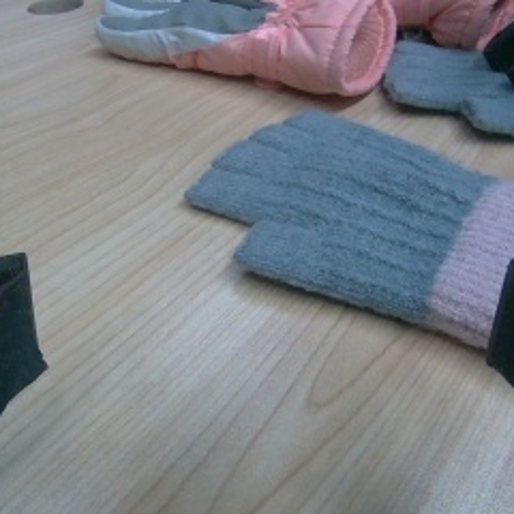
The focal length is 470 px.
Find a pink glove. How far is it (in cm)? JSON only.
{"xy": [311, 46], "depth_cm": 24.2}
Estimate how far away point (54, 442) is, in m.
0.13
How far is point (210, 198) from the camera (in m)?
0.19
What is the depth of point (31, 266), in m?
0.18
